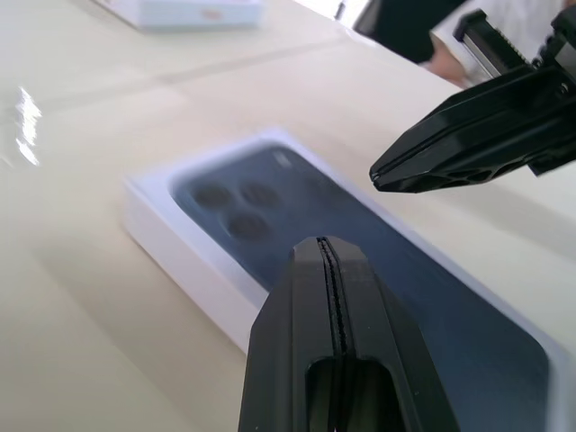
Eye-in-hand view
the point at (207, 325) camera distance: 13 centimetres
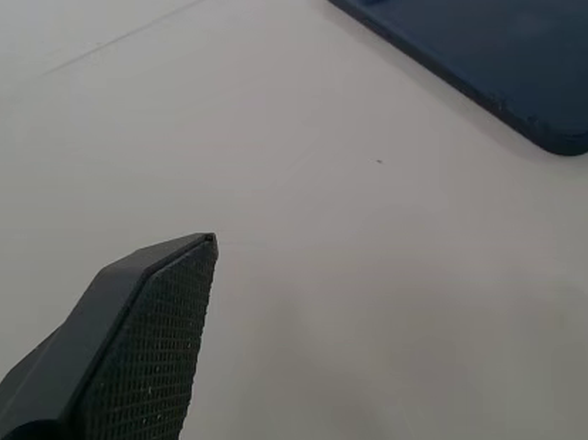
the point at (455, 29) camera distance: 21 centimetres
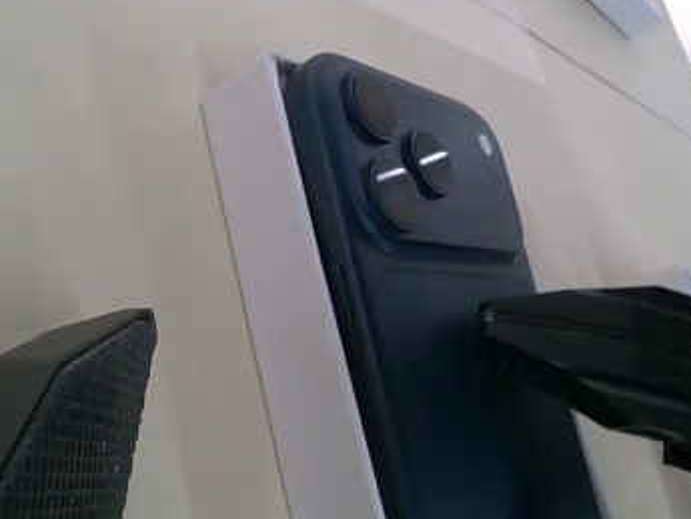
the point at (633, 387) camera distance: 17 centimetres
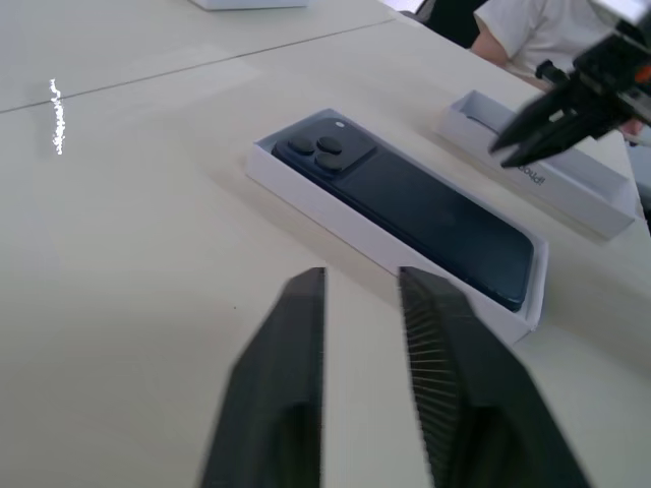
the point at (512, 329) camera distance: 19 centimetres
